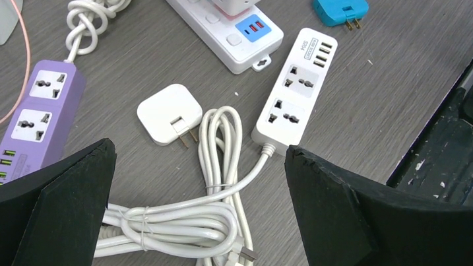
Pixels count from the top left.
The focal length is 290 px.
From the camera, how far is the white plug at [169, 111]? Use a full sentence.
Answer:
The camera is separated from the white plug at [169, 111] by 32.1 cm.
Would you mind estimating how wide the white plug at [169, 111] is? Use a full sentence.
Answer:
Side to side, the width of the white plug at [169, 111] is about 6.5 cm.
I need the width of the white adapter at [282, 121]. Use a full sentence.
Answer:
Side to side, the width of the white adapter at [282, 121] is about 4.8 cm.
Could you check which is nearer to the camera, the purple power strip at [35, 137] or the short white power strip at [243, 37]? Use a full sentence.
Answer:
Checking the purple power strip at [35, 137] against the short white power strip at [243, 37], the one with less depth is the purple power strip.
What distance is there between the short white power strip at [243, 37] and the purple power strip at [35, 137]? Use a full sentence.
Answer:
Measured point to point, the short white power strip at [243, 37] and the purple power strip at [35, 137] are 25.6 cm apart.
